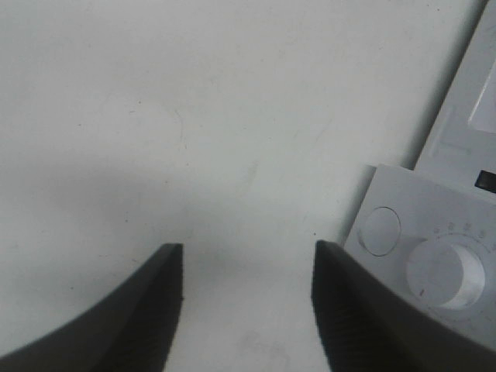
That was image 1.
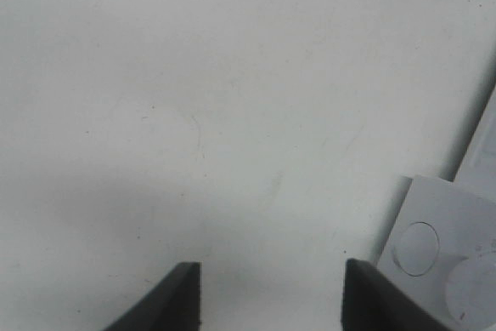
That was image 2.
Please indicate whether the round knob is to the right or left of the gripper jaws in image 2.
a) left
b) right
b
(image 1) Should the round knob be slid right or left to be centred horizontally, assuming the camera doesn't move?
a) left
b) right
a
